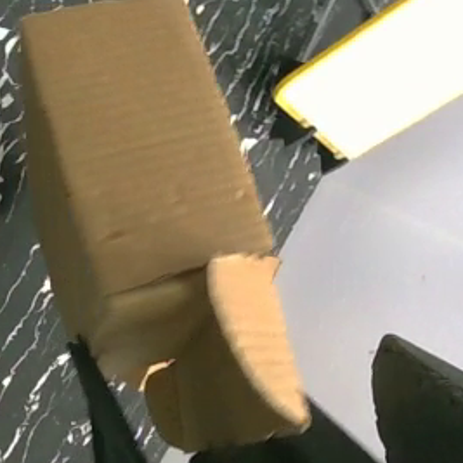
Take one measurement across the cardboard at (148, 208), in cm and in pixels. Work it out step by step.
Actual size ≈ 14.6 cm
Endpoints: (103, 3), (202, 448)
Size in pixels = √((202 - 103)² + (448 - 3)²) = 456 px
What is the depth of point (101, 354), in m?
0.24
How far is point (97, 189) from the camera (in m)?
0.19
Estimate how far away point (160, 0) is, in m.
0.21
